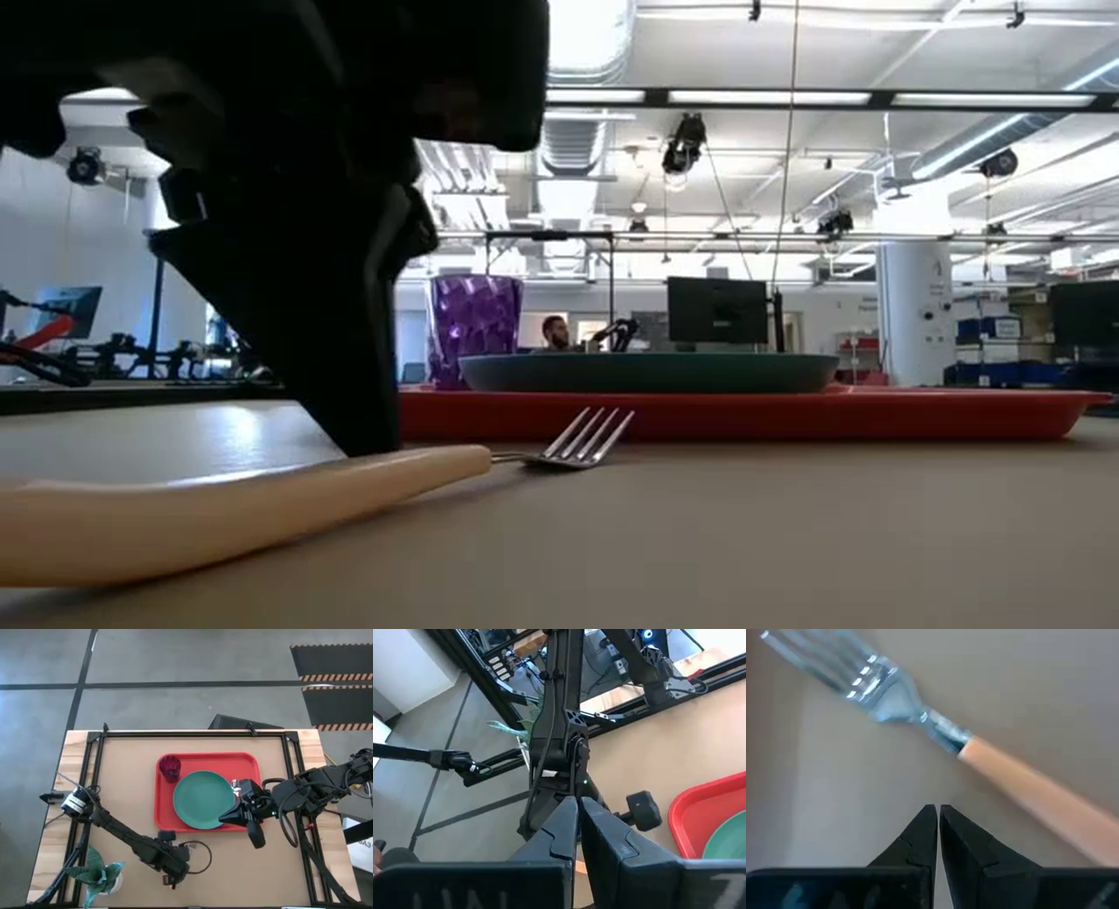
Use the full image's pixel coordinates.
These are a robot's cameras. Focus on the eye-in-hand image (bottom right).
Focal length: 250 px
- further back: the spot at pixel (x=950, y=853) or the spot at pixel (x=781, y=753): The spot at pixel (x=781, y=753).
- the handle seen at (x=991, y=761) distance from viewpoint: 4.3 inches.
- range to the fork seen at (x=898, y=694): 4.3 inches.
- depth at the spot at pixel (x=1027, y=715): 4.3 inches.
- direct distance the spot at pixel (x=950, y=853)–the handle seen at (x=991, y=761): 1.7 inches.
